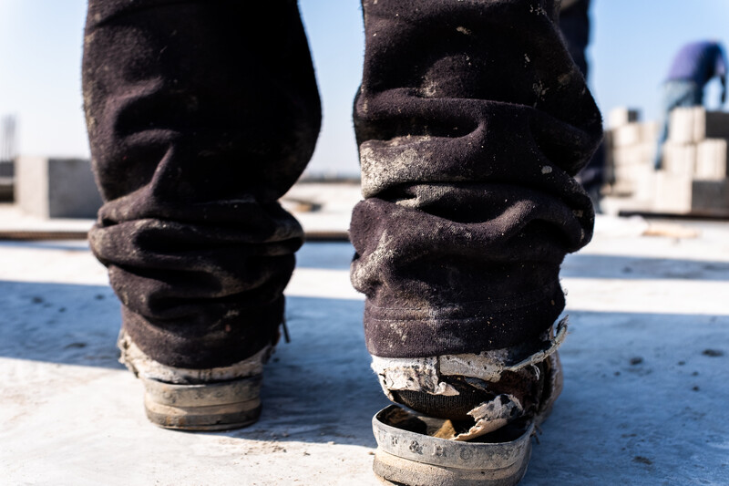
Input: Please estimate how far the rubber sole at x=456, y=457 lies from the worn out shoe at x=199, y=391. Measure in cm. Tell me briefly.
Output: My estimate is 17.4 centimeters.
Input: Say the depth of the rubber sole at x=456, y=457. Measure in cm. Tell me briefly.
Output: Estimated at 54.3 centimeters.
